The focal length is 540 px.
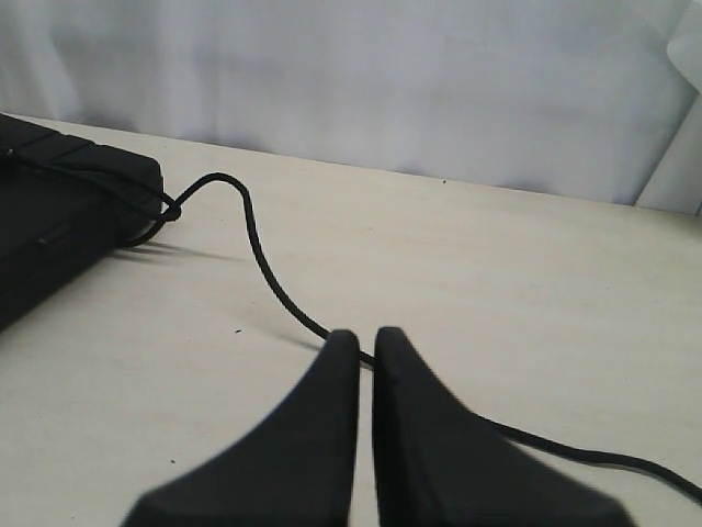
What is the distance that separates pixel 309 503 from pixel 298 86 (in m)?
0.632

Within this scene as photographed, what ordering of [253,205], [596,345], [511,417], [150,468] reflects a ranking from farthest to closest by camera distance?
1. [253,205]
2. [596,345]
3. [511,417]
4. [150,468]

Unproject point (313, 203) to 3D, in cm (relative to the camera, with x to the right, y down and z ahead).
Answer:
(-4.1, -4.3, 60.4)

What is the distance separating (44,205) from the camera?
0.410 m

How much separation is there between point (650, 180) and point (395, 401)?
0.724 metres

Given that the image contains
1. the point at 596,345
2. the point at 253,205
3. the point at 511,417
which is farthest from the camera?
the point at 253,205

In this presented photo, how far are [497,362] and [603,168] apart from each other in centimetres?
38.3

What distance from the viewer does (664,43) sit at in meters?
0.597

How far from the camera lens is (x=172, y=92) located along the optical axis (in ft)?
2.177

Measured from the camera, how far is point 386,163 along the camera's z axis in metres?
0.701

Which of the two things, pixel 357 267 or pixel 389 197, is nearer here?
pixel 357 267

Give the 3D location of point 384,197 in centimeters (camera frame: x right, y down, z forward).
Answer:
(4.1, -5.4, 64.8)

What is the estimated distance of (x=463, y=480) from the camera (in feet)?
0.199

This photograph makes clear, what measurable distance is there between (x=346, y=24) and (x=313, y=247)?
10.11 inches

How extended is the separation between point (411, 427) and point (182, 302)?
0.383 metres

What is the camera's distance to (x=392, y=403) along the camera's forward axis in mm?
86

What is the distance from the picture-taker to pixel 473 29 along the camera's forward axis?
0.596m

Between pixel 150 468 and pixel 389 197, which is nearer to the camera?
pixel 150 468

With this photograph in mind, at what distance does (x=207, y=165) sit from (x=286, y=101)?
12.3 cm

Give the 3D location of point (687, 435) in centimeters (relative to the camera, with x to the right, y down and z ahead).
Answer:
(24.3, 13.9, 39.2)

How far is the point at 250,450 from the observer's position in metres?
0.068

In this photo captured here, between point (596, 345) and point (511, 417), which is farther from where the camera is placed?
point (596, 345)

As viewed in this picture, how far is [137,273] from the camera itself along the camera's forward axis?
0.451 meters
